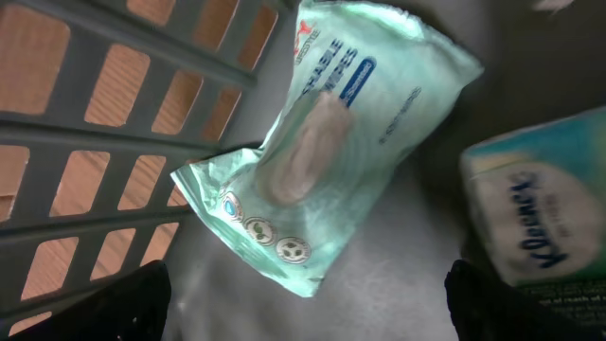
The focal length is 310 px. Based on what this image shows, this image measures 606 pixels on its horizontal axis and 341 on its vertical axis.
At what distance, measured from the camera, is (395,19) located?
105 millimetres

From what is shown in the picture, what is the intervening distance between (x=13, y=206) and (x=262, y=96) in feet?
0.321

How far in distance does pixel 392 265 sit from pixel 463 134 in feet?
0.206

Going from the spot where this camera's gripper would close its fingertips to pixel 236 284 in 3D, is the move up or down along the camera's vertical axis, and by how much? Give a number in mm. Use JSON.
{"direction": "down", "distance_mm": 28}

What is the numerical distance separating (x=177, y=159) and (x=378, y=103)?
0.086 metres

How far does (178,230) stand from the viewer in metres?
0.160

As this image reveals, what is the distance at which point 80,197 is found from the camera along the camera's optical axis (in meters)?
0.108

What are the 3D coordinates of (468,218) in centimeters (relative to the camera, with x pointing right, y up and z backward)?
(6.5, -1.9, -12.2)

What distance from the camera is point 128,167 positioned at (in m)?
0.115

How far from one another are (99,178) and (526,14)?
0.547 feet

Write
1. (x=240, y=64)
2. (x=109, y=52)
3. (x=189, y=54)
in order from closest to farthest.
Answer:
(x=109, y=52), (x=189, y=54), (x=240, y=64)

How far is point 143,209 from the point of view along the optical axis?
13.4cm

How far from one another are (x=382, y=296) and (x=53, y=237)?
0.132m

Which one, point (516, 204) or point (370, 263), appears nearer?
point (516, 204)

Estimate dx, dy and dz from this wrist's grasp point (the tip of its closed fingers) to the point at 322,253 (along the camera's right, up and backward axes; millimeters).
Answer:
(8, 1, -25)

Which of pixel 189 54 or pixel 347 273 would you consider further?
pixel 347 273

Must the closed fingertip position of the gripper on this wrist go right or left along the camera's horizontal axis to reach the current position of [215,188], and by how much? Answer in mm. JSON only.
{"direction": "left", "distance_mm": 39}

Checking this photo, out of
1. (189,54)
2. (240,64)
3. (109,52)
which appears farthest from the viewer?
(240,64)

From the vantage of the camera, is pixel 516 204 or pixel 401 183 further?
pixel 401 183

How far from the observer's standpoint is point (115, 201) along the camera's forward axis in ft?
0.394

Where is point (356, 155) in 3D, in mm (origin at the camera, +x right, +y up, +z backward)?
(19, 6, -113)

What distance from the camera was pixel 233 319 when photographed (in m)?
0.168

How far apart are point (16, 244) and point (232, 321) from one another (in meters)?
0.105

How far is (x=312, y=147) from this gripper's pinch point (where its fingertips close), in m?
0.045

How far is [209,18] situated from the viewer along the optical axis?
10.6 centimetres

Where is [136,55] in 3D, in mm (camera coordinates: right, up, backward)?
(-52, 36, -94)

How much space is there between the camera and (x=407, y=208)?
0.131 metres
